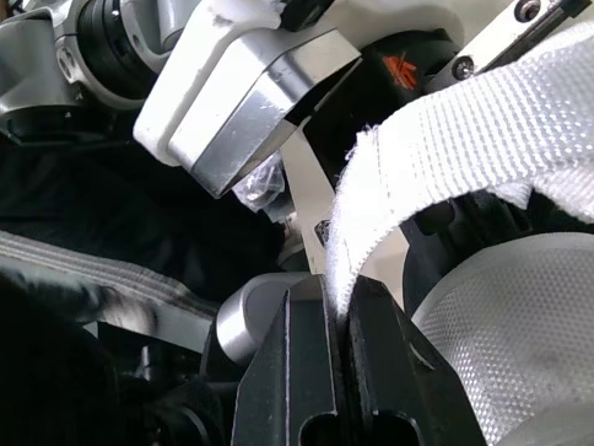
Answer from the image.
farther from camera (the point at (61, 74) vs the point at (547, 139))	point at (61, 74)
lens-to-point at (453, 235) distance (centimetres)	15.4
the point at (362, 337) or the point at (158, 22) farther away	point at (158, 22)
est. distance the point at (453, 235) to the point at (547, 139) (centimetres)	9.3
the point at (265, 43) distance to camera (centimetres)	9.8
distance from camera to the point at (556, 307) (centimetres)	10.7
